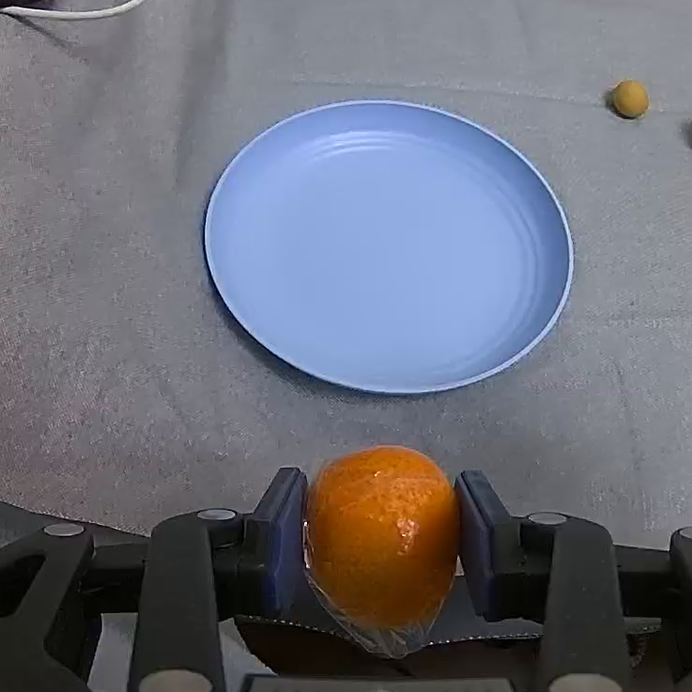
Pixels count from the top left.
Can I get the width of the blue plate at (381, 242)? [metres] about 0.200 m
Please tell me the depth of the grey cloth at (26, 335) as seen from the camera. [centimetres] about 23.5 cm
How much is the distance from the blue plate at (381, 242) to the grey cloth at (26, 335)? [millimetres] about 209 mm
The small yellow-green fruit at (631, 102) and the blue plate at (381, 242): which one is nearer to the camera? the blue plate
